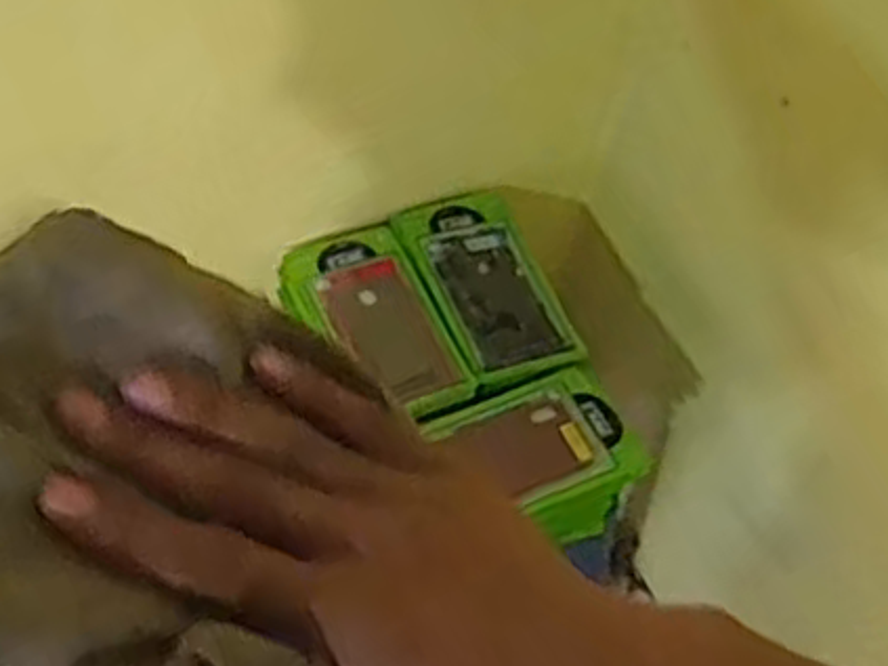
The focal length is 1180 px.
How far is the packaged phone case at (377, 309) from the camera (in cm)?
109.4
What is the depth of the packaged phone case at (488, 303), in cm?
112.5
